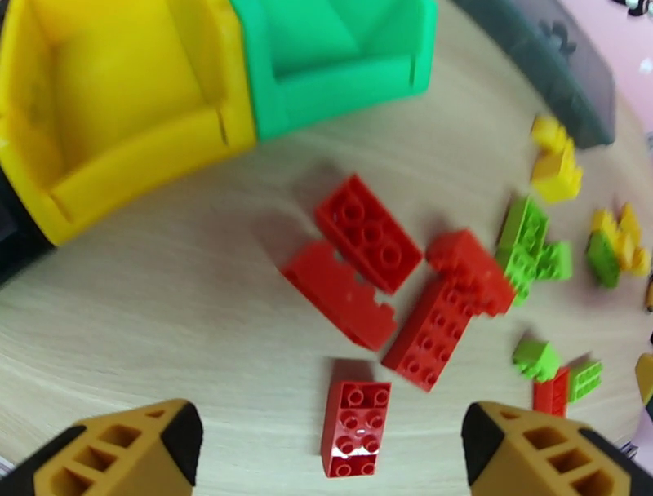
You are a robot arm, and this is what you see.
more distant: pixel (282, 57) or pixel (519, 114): pixel (519, 114)
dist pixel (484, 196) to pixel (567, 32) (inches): 11
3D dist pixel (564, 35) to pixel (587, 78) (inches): 2
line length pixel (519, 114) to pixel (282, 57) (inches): 9
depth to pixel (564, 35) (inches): 10
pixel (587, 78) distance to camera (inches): 10
